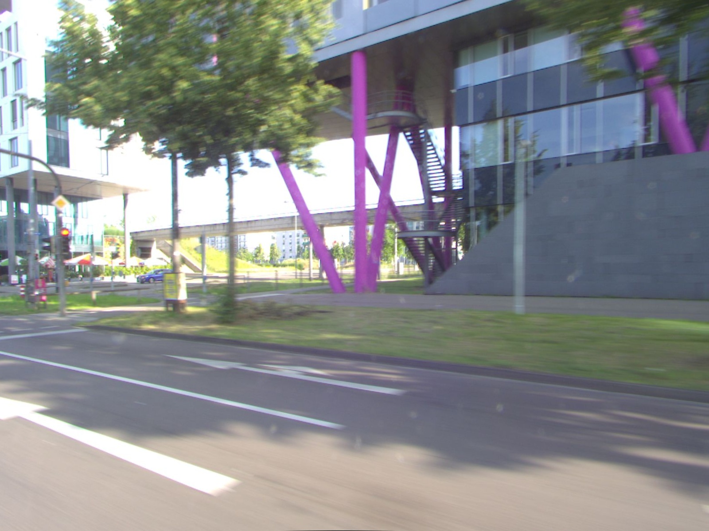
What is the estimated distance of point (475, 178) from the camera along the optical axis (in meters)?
21.6

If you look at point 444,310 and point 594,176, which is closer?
point 444,310

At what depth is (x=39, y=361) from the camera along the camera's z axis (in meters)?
7.40

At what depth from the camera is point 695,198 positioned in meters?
15.4

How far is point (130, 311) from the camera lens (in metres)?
15.3

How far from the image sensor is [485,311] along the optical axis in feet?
43.2

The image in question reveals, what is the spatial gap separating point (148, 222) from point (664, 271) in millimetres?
77716

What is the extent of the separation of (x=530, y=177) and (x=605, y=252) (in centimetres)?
503

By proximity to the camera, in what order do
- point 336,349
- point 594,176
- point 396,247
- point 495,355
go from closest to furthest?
point 495,355 → point 336,349 → point 594,176 → point 396,247

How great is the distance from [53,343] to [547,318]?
1219 centimetres

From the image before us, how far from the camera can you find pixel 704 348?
808 cm

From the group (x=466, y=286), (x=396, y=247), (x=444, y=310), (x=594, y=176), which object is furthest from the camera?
(x=396, y=247)

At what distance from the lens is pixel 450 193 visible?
2994 centimetres

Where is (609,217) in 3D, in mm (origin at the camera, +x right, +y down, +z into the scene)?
(9484, -1704, 16659)

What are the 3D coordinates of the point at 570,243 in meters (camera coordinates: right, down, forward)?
(8.39, -0.81, 17.33)

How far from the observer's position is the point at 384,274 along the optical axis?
41.4m

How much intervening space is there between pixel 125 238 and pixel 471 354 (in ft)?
226

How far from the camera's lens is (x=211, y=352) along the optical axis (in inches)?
337

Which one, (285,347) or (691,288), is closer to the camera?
(285,347)

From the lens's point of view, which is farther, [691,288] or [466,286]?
[466,286]

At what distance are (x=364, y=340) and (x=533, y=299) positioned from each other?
1054 centimetres

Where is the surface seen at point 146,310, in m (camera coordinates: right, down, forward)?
(-7.31, 1.52, 14.98)

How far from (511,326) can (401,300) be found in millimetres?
7794
